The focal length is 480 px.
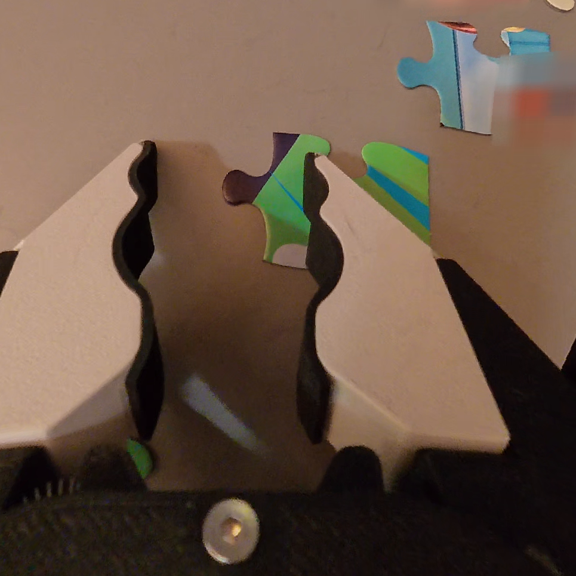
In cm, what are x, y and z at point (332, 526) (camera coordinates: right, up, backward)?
(0.4, -2.4, -5.7)

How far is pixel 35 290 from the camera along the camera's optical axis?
82 millimetres

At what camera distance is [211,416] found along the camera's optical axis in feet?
0.475

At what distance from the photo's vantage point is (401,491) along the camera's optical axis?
75 millimetres

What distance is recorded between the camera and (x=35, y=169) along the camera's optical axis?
0.132 metres

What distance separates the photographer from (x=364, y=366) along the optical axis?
7.7cm

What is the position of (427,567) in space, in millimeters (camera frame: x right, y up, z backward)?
(13, -26, -55)

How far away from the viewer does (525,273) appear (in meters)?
0.182

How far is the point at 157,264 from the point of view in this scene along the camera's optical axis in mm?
142

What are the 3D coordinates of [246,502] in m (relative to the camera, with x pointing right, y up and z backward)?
(-0.005, -0.022, -0.057)

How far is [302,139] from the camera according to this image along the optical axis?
0.160 metres

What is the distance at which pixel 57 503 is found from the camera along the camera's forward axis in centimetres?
5.5
